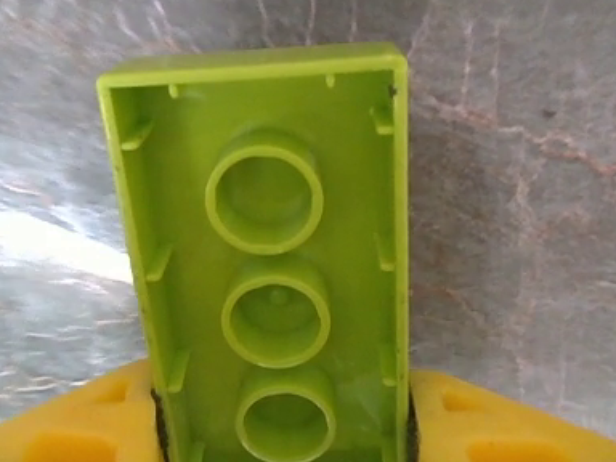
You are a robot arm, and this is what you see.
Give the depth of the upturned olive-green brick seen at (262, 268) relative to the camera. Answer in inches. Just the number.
3.0

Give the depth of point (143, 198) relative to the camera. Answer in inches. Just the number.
2.9

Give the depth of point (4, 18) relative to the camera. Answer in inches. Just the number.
3.3

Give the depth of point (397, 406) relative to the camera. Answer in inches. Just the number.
3.2

